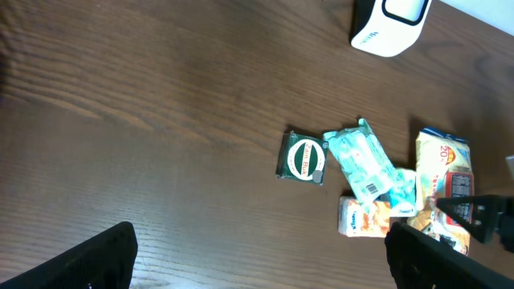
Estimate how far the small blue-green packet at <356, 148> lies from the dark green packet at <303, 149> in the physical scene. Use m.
The distance is about 0.080 meters.

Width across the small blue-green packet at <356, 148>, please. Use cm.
6.6 centimeters

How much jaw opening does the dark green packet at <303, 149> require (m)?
I'd say 0.064 meters.

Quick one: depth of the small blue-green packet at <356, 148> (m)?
It's about 0.374 meters away.

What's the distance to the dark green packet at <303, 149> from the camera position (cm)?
It's 35.8 centimeters away.

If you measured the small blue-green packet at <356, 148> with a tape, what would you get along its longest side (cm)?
Roughly 10.5 centimeters at its longest.

